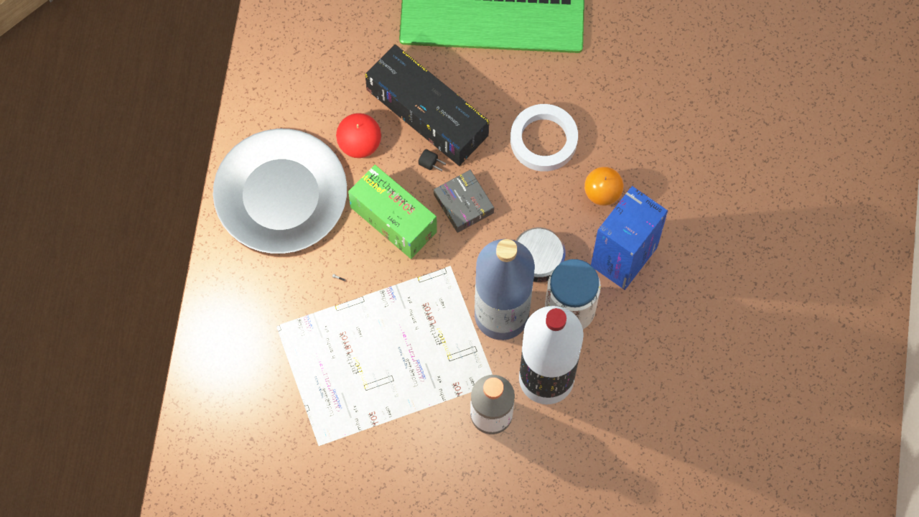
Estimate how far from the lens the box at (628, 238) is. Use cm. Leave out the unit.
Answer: 310
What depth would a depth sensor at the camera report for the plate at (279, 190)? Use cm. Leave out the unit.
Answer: 331
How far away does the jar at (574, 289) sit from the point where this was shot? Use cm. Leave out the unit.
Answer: 311
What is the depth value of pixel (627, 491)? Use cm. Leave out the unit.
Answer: 315
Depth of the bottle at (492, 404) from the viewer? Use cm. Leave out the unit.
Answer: 306
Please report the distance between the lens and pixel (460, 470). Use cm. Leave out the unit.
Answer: 316
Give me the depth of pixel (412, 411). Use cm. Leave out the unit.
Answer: 319
